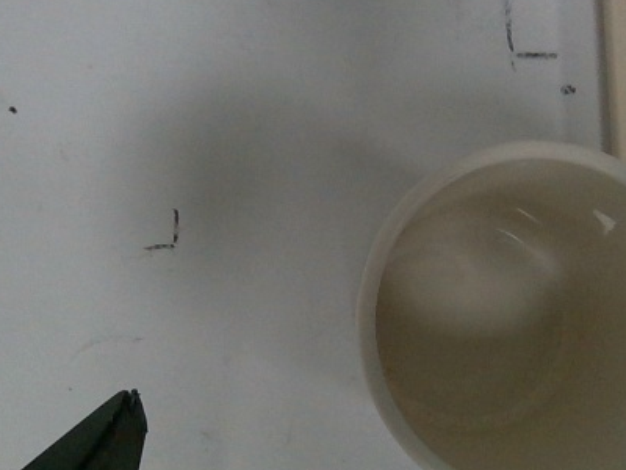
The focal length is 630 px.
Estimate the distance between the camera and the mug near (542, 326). 9.2 inches
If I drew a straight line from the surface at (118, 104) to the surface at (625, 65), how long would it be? 7.9 inches
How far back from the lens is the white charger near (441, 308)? I can't find the white charger in this picture.
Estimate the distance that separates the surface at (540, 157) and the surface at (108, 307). 6.3 inches
